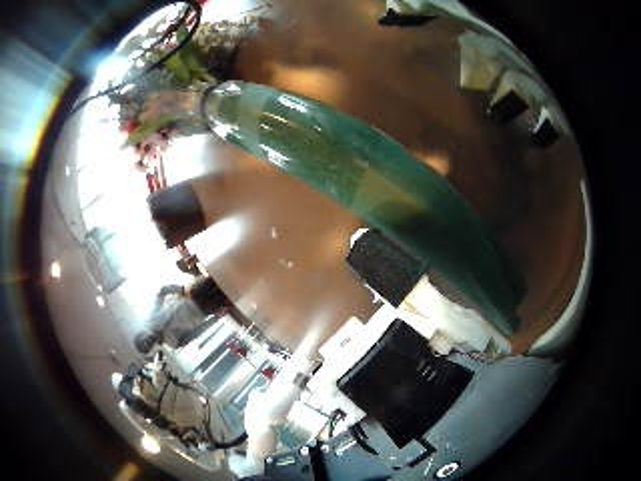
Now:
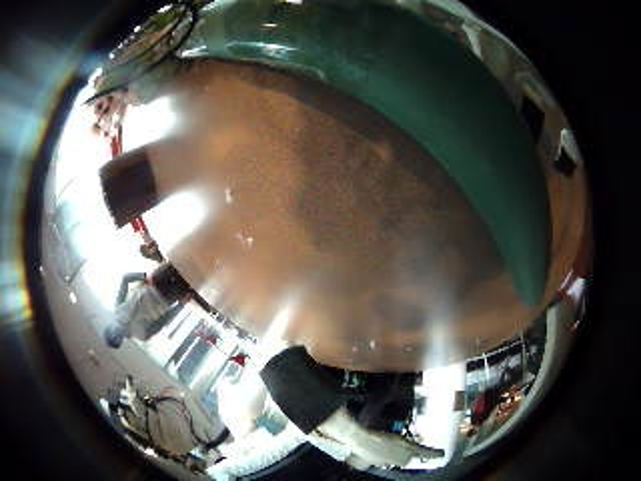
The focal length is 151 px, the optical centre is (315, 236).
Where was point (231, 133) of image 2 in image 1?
[272, 181]
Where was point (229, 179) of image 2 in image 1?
[272, 216]
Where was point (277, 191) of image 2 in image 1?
[312, 228]
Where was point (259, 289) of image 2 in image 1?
[295, 305]
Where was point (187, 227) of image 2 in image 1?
[232, 249]
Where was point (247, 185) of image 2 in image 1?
[287, 222]
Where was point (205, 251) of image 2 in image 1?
[248, 270]
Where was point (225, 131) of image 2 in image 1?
[267, 179]
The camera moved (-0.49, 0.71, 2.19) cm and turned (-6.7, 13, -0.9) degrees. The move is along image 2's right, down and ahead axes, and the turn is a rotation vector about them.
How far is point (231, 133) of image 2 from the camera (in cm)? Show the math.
Same point in image 1: (272, 181)
Lens distortion: too large to triangulate
Depth by eye ≈ 7.1 cm
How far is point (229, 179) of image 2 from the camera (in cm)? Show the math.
Same point in image 1: (272, 216)
Lens distortion: too large to triangulate
Depth by eye ≈ 9.1 cm
